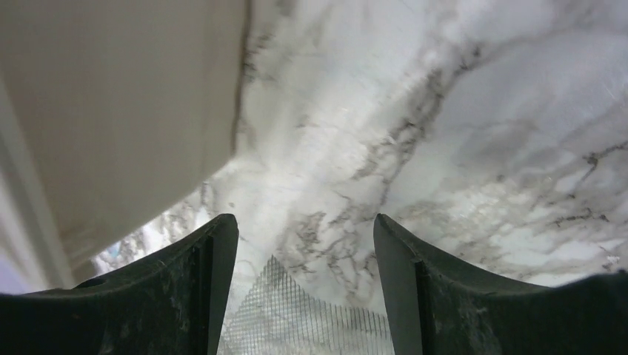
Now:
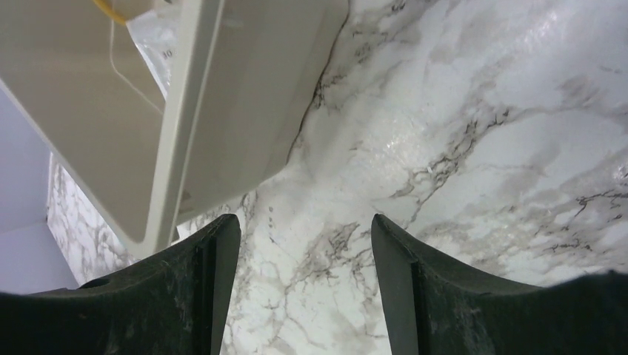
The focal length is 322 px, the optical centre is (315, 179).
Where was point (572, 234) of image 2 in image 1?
[581, 203]
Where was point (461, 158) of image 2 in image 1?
[427, 121]
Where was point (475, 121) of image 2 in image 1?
[437, 69]
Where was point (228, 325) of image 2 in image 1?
[224, 324]
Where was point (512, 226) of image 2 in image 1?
[502, 200]
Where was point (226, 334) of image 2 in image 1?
[223, 333]
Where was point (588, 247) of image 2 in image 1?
[603, 217]
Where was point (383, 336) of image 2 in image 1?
[375, 331]
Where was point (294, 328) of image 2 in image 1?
[283, 324]
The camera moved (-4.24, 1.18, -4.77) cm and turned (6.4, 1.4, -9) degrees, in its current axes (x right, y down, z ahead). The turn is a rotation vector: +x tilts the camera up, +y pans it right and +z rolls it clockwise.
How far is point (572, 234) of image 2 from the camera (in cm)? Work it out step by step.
Same point in image 1: (581, 203)
Lens distortion: small
With the camera's turn undone = (581, 203) rotated by (-6.4, -1.4, 9) degrees = (564, 280)
Parallax in y = 280 − 234 = 46 px
Pixels from centre = 280 − 179 = 101 px
Depth = (focal length × move down − pixels from centre × move ahead) / parallax = (322 × 1.18 − 101 × (-4.77)) / 46 = (379.96 − (-481.77)) / 46 = 861.73 / 46 = 18.7 cm
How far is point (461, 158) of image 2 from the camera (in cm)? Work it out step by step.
Same point in image 1: (427, 121)
Lens distortion: small
With the camera's turn undone = (427, 121) rotated by (-6.4, -1.4, 9) degrees = (422, 175)
Parallax in x = 422 − 461 = -39 px
Pixels from centre = 422 − 315 = 107 px
Depth = (focal length × move right − pixels from centre × move ahead) / parallax = (322 × (-4.24) − 107 × (-4.77)) / (-39) = (-1365.28 − (-510.39)) / (-39) = -854.89 / (-39) = 21.9 cm
